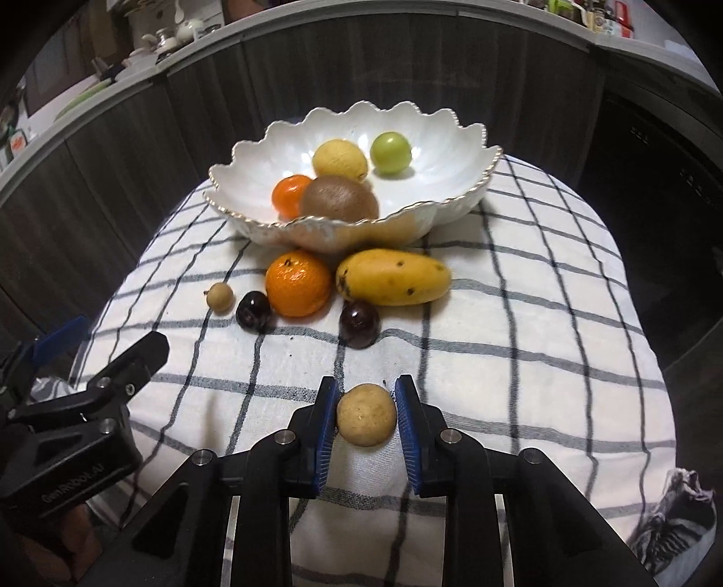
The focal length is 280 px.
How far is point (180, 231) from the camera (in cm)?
29.0
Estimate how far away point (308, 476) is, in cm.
6.3
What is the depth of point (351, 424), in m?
0.104
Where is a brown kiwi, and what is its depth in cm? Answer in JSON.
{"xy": [332, 196], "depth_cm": 19.6}
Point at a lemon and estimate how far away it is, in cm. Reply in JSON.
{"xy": [337, 157], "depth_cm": 23.8}
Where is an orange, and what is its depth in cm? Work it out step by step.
Location: (299, 282)
Edge pixels: (267, 297), (329, 270)
Size in the image = sqrt((329 - 267)^2 + (297 - 270)^2) = 68 px
Physical size ≈ 4.6 cm
Depth = focal length * physical size / size in the image = 280 * 4.6 / 68 = 18.9 cm
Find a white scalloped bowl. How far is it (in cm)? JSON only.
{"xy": [445, 180], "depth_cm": 26.9}
